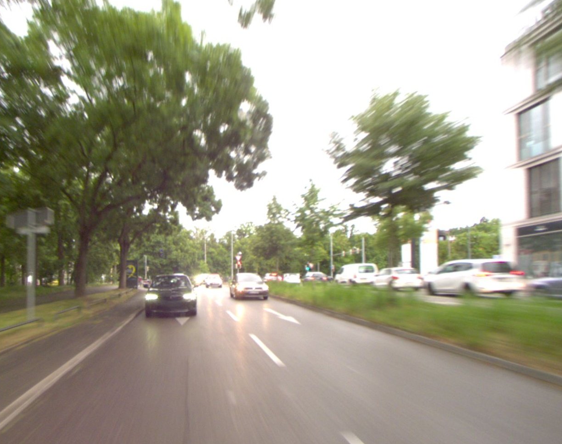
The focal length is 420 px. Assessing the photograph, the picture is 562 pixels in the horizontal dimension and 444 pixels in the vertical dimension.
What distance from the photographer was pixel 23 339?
24.9ft

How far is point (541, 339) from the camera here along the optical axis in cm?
790

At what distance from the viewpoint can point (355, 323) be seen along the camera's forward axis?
12.4 meters

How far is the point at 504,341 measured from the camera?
8414mm

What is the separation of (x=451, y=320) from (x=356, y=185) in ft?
22.5

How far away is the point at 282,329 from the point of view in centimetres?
1135

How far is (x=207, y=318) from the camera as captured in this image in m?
13.5

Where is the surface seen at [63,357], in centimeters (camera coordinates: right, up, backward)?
(-402, -249, -682)

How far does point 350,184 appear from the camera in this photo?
15.0 metres

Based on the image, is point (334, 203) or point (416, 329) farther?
point (334, 203)

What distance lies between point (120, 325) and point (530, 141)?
1199 inches

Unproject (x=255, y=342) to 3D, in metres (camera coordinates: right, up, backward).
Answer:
(-0.64, -2.71, -9.29)

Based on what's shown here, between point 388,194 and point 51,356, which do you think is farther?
point 388,194

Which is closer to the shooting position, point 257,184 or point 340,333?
point 340,333

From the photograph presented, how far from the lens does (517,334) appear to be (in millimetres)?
7429

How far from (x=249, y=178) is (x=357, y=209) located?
257 inches

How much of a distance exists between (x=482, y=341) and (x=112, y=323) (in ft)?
30.3

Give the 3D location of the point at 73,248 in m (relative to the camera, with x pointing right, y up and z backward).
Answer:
(-18.45, -2.16, -33.87)

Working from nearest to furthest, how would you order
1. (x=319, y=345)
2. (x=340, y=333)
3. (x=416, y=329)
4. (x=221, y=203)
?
(x=319, y=345) → (x=416, y=329) → (x=340, y=333) → (x=221, y=203)

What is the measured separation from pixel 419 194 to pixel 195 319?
814cm

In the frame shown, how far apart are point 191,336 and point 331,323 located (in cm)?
466

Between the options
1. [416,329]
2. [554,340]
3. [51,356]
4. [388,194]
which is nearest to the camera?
[51,356]

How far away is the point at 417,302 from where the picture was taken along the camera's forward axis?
40.0 feet
